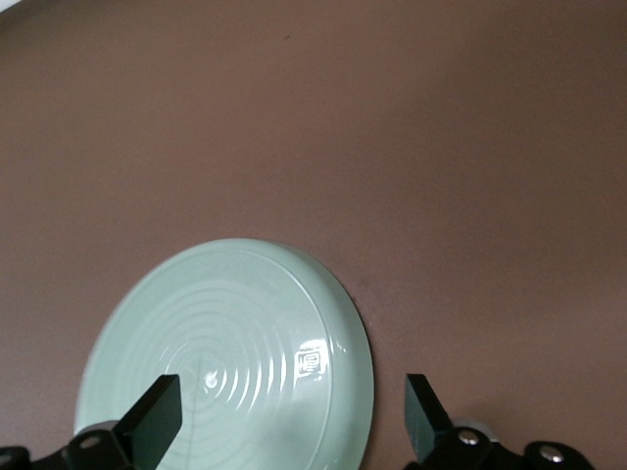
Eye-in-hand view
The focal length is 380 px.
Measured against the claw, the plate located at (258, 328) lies left.
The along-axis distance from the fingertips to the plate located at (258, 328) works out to 4 centimeters.
